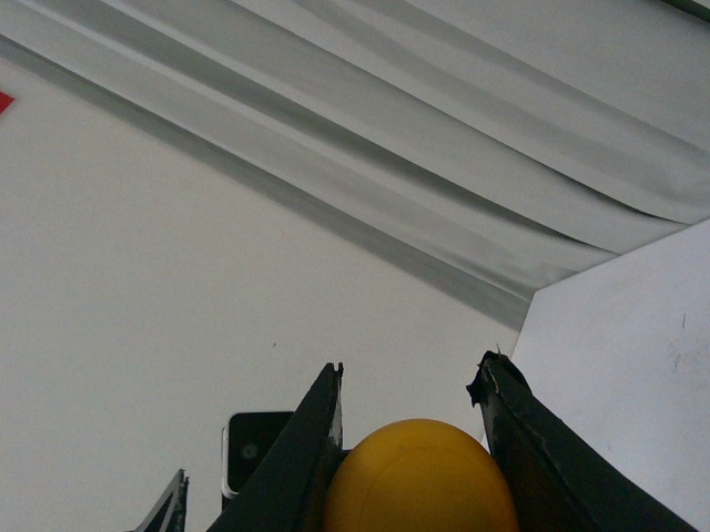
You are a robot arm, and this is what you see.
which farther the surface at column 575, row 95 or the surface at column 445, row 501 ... the surface at column 575, row 95
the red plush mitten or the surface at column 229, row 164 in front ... red plush mitten not found
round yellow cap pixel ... column 418, row 477
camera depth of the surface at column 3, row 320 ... 733 millimetres
